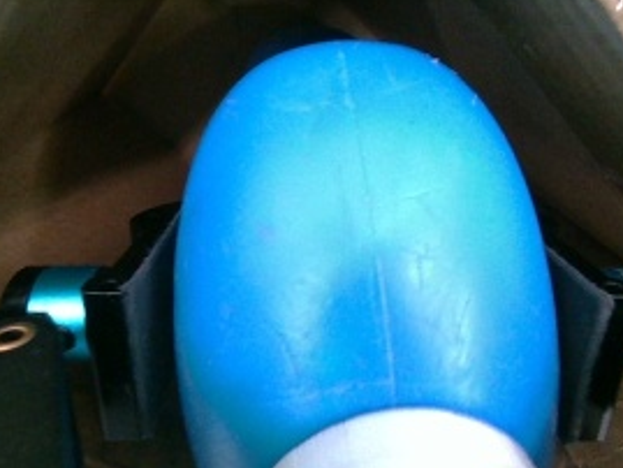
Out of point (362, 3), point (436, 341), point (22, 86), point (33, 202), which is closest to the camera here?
point (436, 341)

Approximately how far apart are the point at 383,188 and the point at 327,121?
0.015 metres

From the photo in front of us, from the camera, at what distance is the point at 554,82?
0.274 feet

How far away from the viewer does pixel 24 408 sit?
0.187 feet

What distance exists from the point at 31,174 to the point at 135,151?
60mm

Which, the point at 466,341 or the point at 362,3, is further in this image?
the point at 362,3

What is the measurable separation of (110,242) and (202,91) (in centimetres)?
9.5

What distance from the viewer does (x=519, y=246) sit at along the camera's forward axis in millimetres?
78

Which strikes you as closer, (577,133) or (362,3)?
(577,133)

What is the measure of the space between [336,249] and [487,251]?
0.022 m

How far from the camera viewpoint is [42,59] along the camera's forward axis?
9.0cm

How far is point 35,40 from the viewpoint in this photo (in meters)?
0.079

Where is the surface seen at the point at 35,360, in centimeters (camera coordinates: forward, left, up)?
(6.4, 3.6, -1.6)

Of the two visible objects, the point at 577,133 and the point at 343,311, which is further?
the point at 577,133

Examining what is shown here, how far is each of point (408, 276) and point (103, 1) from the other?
85 millimetres

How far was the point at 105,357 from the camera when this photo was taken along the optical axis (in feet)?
0.250

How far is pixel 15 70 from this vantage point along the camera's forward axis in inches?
3.12

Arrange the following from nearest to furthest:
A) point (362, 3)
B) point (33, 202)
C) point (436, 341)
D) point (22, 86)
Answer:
1. point (436, 341)
2. point (22, 86)
3. point (33, 202)
4. point (362, 3)

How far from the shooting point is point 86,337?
0.250 ft

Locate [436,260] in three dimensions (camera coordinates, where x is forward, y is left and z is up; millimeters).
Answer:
(72, -18, -4)

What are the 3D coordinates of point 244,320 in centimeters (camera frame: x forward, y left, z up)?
(7.1, 1.0, -1.2)

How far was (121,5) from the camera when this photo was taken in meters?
0.123

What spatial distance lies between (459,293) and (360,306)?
1.4cm
